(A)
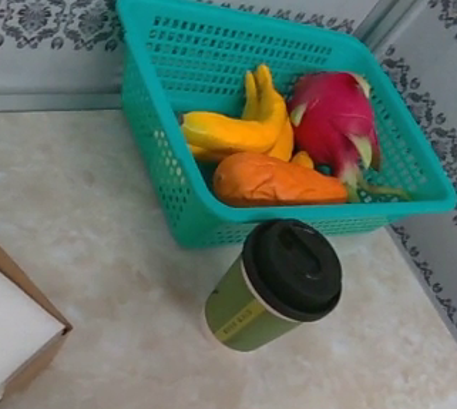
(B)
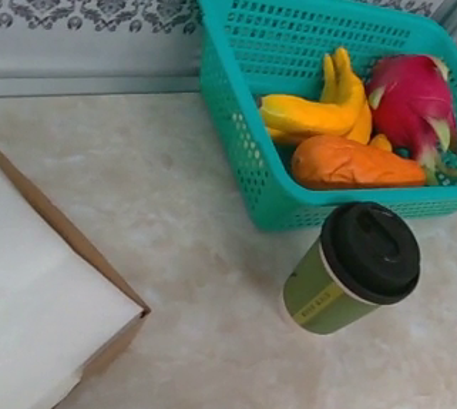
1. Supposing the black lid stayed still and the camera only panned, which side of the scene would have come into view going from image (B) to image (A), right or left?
right
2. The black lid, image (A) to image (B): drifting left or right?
right
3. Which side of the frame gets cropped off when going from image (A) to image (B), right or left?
right
